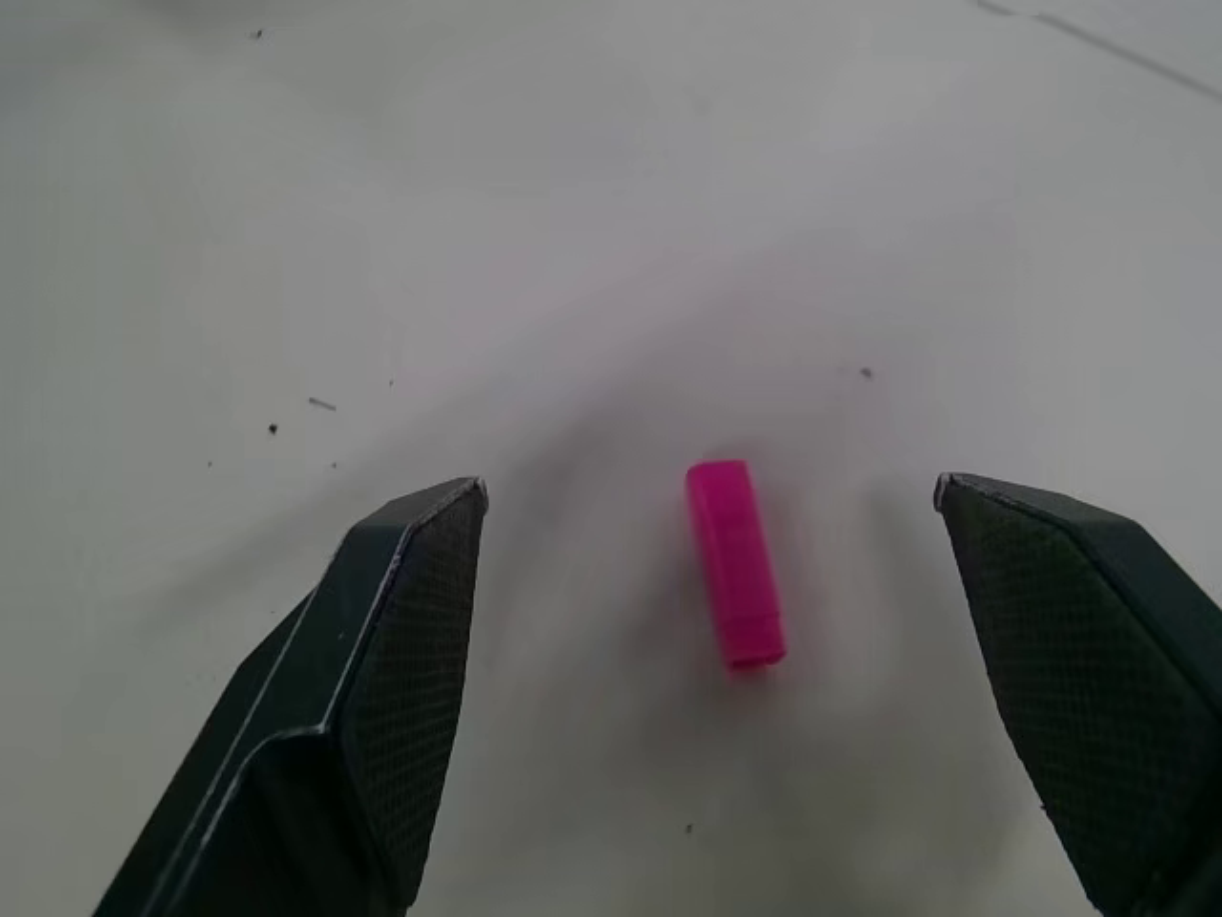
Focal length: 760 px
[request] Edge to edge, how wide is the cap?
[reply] approx. 0.011 metres
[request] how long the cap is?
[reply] approx. 0.034 metres
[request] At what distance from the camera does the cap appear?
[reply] approx. 0.117 metres
